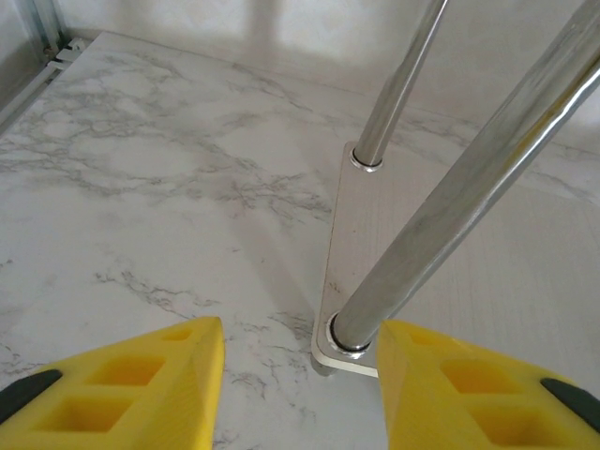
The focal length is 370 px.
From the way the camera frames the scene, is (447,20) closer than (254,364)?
No

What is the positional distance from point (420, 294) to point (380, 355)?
0.585ft

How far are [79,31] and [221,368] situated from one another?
551 mm

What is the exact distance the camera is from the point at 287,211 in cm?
35.9

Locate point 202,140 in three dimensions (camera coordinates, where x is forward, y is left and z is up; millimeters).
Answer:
(392, 103, 89)

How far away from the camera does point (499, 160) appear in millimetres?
107

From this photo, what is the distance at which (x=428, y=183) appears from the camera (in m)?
0.323

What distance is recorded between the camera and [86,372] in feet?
0.211

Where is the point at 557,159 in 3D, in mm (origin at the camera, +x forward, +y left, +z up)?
(492, -351, 86)

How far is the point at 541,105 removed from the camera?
0.092 meters

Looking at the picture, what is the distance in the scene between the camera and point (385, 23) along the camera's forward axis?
0.419m

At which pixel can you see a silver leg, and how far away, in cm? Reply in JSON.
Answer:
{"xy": [441, 217], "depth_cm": 13.3}

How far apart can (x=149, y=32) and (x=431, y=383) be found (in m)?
0.533

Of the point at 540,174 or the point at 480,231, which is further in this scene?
the point at 540,174

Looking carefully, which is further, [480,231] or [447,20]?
[447,20]

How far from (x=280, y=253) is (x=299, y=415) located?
13.2 centimetres

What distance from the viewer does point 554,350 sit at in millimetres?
250

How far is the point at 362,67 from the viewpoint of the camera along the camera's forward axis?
46.6 cm
